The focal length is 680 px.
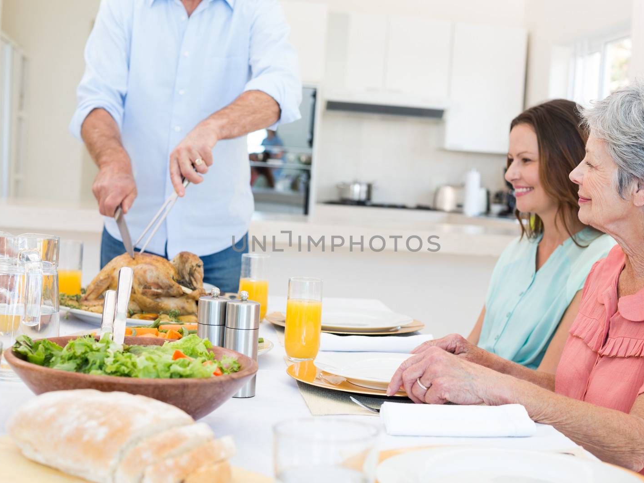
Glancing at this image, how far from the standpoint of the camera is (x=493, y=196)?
602 cm

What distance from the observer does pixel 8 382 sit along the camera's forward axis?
96cm

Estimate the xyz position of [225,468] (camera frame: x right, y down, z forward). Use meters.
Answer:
(-0.09, 0.21, 0.63)

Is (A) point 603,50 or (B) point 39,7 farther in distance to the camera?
(B) point 39,7

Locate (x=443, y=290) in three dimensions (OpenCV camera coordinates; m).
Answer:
(0.51, 0.21, 2.87)

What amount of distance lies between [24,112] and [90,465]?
6647mm

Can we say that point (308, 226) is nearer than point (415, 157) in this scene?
Yes

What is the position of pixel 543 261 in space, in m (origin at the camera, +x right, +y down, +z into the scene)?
(0.60, 0.05, 1.83)

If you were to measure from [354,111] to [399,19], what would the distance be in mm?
830

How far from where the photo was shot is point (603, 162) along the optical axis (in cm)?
122

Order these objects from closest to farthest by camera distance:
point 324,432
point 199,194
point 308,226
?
point 324,432 → point 199,194 → point 308,226

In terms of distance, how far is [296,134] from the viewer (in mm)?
5337

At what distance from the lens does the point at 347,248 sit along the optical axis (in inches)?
109

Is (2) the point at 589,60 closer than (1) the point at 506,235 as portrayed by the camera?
No

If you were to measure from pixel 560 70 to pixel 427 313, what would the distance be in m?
3.24

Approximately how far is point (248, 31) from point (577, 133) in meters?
1.02

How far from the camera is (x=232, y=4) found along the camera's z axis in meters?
2.06

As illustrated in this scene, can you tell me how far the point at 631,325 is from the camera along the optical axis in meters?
1.18

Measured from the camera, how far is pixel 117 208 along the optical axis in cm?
166

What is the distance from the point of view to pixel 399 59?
5649mm

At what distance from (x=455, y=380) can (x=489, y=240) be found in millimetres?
1687

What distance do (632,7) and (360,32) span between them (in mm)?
2114

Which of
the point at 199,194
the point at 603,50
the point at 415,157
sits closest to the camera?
the point at 199,194
